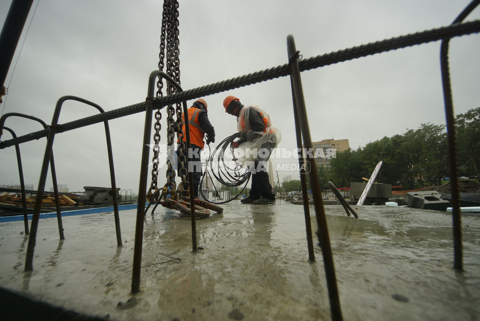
**What distance is the orange high-visibility vest at (x=193, y=128) from the camera at?**
3.76 m.

**What is the true 3D distance from the dark work trousers at (x=194, y=165) to the orange high-visibility vest at (x=193, y=128)?**
0.61 m.

**Compute the depth of the dark work trousers at (x=194, y=165) in camera coordinates.**
3.87 m.

**What depth would a depth sensor at the camera report for the spot at (x=196, y=121)?**
3.73 m.

**Compute the depth of the spot at (x=258, y=177) in camera coordinates.**
4.50 m.

**dist the spot at (x=196, y=121) to the spot at (x=258, y=177)?**
1.61 m.

